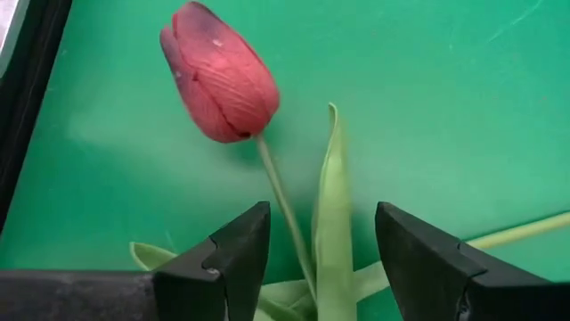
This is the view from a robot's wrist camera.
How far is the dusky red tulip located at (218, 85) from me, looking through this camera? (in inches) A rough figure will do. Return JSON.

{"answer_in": 4}

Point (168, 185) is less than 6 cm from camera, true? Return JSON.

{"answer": false}

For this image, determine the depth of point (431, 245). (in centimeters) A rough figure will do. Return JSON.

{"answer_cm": 7}

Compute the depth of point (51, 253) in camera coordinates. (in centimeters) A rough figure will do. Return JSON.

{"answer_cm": 12}

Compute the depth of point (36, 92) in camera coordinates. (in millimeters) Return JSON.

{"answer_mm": 136}

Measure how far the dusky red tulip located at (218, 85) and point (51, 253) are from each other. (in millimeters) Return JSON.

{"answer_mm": 107}

